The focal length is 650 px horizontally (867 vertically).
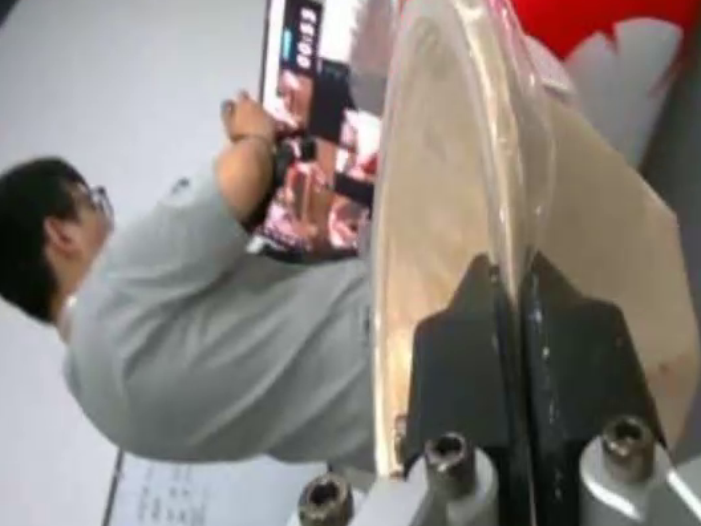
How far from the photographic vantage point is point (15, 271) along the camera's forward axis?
4.541 ft

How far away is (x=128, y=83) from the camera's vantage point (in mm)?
4876

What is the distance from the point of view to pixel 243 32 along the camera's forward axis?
5400 millimetres

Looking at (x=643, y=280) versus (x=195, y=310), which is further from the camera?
(x=195, y=310)

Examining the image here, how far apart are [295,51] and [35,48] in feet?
12.264

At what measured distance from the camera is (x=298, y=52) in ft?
5.947

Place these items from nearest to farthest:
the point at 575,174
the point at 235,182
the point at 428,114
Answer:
the point at 575,174 → the point at 428,114 → the point at 235,182

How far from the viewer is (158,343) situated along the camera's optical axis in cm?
129.2

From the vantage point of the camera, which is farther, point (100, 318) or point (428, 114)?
point (100, 318)

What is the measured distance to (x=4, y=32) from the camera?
4883mm

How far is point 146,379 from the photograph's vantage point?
1.286 m

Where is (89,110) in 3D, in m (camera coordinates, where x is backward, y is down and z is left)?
(-4.643, -0.766, 1.714)

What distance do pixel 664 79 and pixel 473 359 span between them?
1.761ft

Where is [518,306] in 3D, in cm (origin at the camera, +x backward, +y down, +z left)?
(-12.3, 0.6, -3.3)

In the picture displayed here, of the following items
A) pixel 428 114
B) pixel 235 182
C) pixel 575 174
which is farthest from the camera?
pixel 235 182

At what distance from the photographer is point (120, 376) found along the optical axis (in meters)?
1.271

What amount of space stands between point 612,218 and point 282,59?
173.6cm

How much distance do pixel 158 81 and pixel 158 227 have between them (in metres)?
3.947

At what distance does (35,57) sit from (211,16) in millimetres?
1292

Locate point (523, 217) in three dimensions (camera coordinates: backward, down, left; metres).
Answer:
(-0.129, -0.007, -0.036)

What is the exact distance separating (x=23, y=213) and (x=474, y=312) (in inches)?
55.44

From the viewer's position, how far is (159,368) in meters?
1.289

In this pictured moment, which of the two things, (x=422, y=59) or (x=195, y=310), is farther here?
(x=195, y=310)
